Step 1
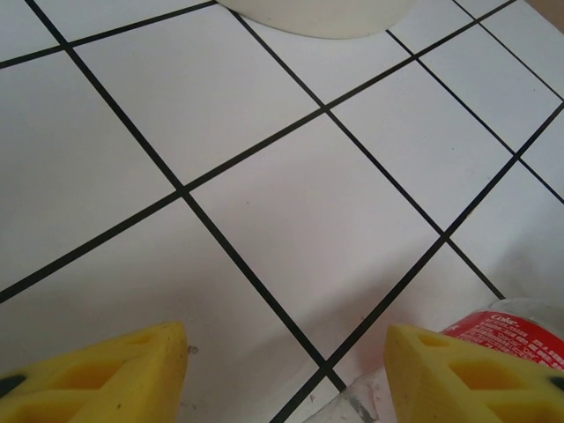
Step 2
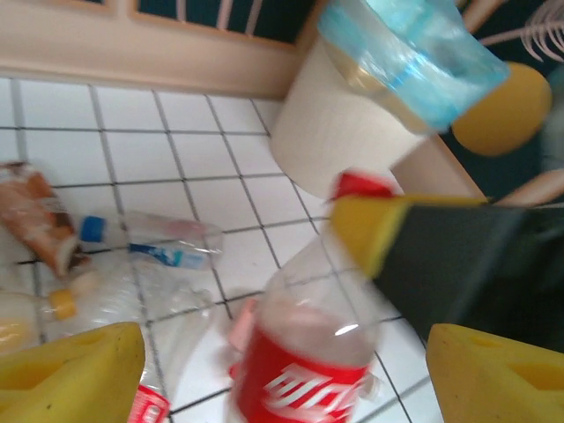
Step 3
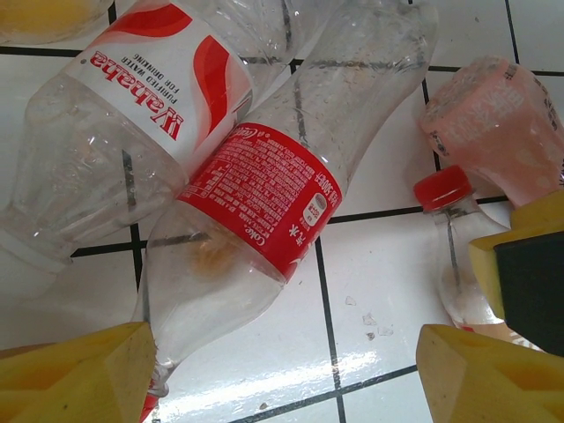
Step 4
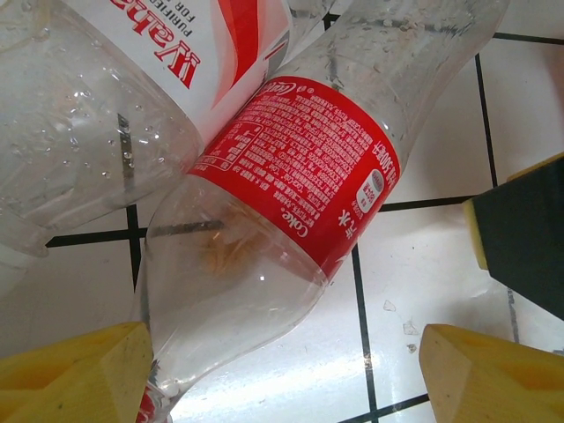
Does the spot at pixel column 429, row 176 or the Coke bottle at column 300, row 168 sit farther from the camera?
spot at pixel column 429, row 176
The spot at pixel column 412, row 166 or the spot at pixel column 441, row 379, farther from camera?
spot at pixel column 412, row 166
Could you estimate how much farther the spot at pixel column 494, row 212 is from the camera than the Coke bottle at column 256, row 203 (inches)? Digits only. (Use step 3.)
4.8
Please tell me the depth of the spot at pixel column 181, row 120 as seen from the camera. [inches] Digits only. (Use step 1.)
7.0
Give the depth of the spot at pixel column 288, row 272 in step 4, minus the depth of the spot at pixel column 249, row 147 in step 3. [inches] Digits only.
-1.7
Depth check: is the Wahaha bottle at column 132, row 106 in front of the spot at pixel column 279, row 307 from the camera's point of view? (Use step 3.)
Yes
